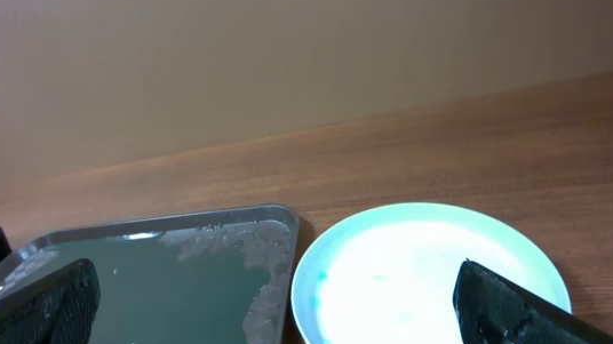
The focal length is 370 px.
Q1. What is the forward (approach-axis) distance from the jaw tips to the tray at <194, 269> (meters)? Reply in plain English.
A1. The approach-axis offset between the TCP and the tray at <194, 269> is 0.23 m.

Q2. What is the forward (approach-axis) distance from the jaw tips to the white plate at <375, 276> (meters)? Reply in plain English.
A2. The approach-axis offset between the TCP and the white plate at <375, 276> is 0.17 m.

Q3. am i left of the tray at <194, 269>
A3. No.

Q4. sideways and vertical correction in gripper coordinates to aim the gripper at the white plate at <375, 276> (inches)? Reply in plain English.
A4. The sideways and vertical offset from the gripper's axis to the white plate at <375, 276> is 3 in to the right and 6 in down.

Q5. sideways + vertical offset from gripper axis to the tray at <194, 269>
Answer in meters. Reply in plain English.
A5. To line the gripper up with the tray at <194, 269> in its own frame, it should move 0.09 m to the left and 0.21 m down.

